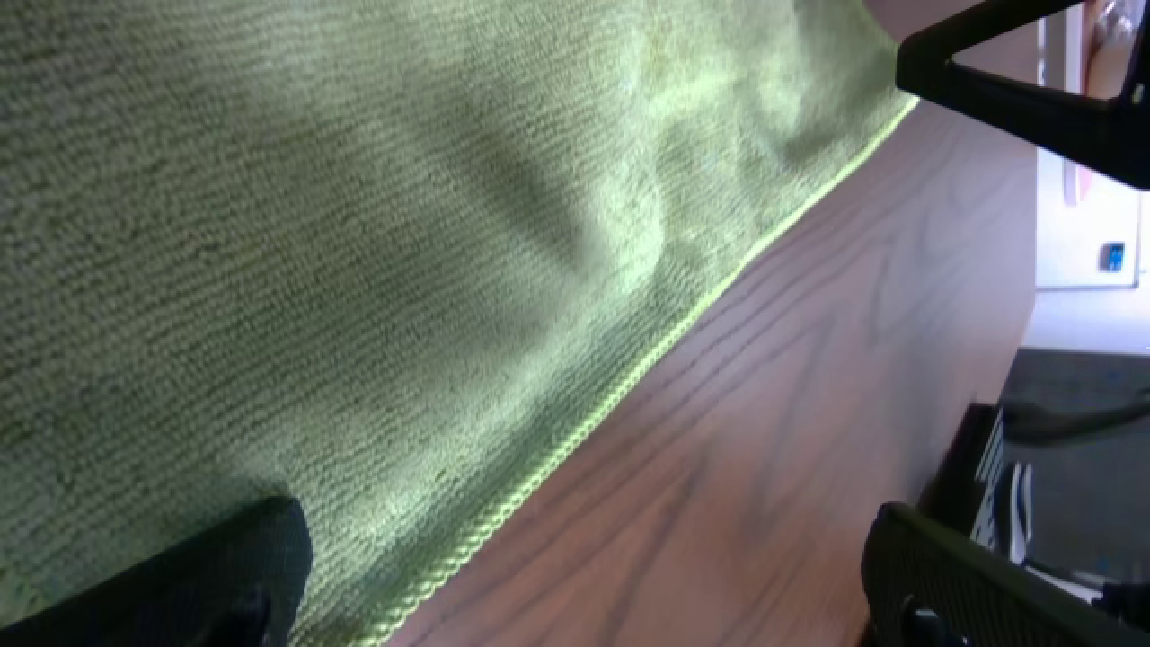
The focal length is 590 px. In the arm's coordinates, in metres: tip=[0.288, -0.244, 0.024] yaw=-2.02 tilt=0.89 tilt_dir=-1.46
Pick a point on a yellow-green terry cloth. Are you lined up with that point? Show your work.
Yellow-green terry cloth: pixel (385, 214)
Spot straight below the gripper: (459, 488)
Offset right in the picture: about -0.016 m
Offset up in the picture: about 0.052 m
Picture right, in the arm's axes = (cos(yaw), sin(yaw)) = (cos(-2.02), sin(-2.02)) = (-0.434, -0.901)
Picture up, in the arm's axes = (-sin(yaw), cos(yaw)) = (0.901, -0.434)
Move = offset right * picture right + offset up * picture up = -0.016 * (-0.434, -0.901) + 0.052 * (0.901, -0.434) = (0.054, -0.008) m
New position = tip + move = (0.288, -0.244) + (0.054, -0.008) = (0.342, -0.252) m
Length of the move = sqrt(0.054^2 + (-0.008)^2) = 0.055 m
Lined up (within 0.02 m)? 0.055 >= 0.02, so no
